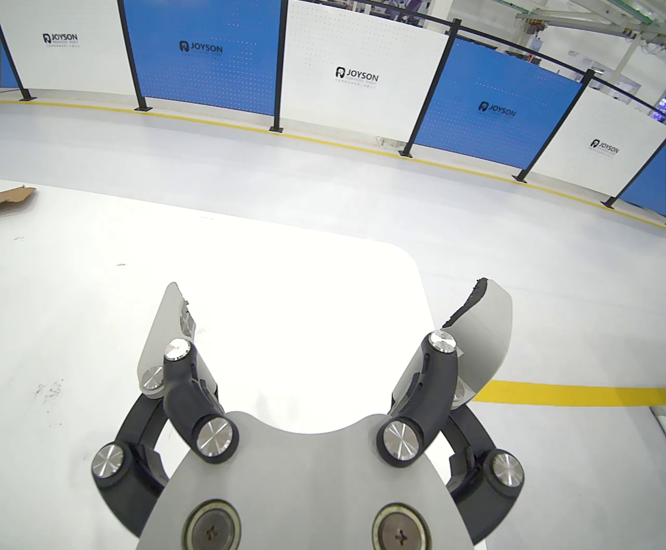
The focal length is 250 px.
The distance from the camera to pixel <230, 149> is 2.06 m.
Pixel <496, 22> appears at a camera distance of 2.62 m.
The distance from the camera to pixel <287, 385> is 0.26 m.
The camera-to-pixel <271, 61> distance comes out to 2.13 m.
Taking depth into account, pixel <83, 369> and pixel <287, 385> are 0.20 m apart.
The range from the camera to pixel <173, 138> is 2.07 m.
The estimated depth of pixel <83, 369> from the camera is 0.24 m.
